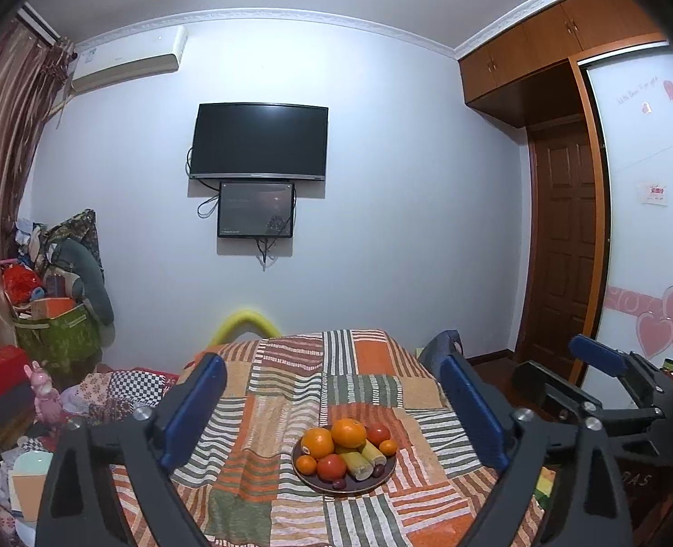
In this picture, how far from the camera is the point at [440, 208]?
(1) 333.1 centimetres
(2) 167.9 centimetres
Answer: (2)
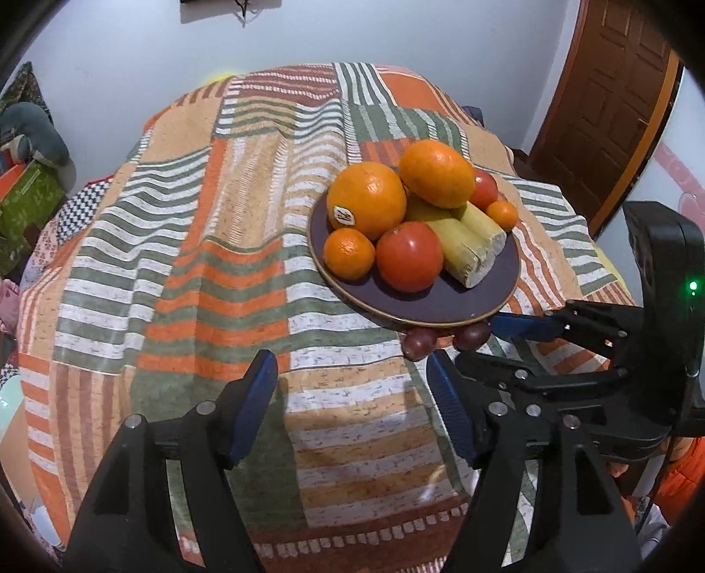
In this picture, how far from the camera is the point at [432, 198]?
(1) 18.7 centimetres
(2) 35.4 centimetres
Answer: (1)
